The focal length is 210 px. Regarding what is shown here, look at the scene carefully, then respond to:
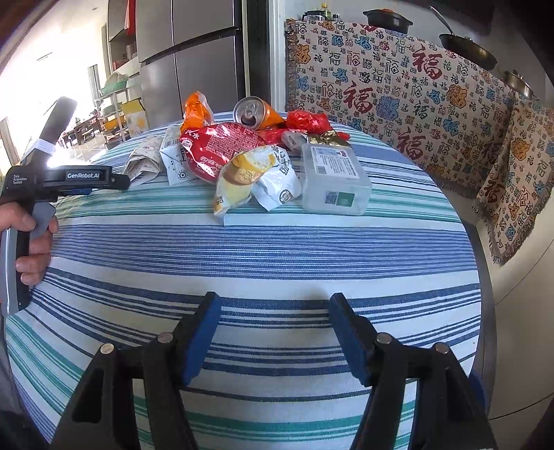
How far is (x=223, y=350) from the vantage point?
0.103m

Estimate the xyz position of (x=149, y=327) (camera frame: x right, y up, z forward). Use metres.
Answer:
(-0.077, -0.055, 0.108)

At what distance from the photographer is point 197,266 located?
142 mm

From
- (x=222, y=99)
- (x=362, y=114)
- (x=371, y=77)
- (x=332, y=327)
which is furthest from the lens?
(x=222, y=99)

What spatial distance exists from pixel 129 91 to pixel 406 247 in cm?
229.0

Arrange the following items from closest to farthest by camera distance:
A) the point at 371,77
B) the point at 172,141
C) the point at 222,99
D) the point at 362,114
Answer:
the point at 172,141
the point at 371,77
the point at 362,114
the point at 222,99

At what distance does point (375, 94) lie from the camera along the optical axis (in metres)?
0.568

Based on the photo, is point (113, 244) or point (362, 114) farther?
point (362, 114)

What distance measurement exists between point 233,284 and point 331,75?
2.691 feet

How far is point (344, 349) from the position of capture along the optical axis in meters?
0.082

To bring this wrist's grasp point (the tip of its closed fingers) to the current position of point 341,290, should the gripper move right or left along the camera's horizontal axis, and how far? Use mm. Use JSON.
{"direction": "right", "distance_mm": 42}

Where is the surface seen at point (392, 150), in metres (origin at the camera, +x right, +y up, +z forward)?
(0.207, 0.154, 0.305)

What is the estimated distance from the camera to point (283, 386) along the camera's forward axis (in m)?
0.090

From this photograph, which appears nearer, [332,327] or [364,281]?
[332,327]

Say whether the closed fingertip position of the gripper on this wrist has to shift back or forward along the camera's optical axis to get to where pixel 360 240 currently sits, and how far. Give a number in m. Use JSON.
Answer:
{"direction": "forward", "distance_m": 0.028}

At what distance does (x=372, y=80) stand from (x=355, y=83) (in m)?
0.068

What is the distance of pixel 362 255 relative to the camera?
0.147 meters

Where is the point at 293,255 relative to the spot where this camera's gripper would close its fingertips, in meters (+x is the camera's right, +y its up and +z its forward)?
(0.013, 0.025, 0.019)

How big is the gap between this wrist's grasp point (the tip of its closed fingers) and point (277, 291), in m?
0.004

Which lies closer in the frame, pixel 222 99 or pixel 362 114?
pixel 362 114

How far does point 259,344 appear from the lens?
0.347 feet

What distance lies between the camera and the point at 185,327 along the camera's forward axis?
3.07 inches

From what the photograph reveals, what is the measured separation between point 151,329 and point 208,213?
10.9 centimetres

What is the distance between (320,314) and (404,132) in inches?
31.72

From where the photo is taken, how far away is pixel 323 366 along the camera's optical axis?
0.315 feet

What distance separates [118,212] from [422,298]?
290mm

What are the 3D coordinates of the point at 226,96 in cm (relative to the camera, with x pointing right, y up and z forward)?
(-21.8, 65.7, 80.6)
